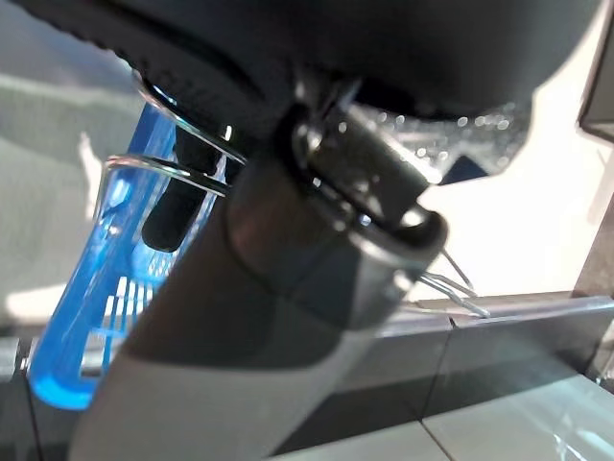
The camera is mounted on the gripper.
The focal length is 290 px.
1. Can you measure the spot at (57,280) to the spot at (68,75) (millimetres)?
Estimated: 327mm.
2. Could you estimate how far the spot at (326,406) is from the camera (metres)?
0.612m or so.
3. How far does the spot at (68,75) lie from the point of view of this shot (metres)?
About 0.414m from the camera.
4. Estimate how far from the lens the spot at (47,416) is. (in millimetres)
The camera is 417mm from the spot at (47,416).
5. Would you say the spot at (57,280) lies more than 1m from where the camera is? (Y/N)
N
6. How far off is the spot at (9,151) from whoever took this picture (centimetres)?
About 41.4cm.
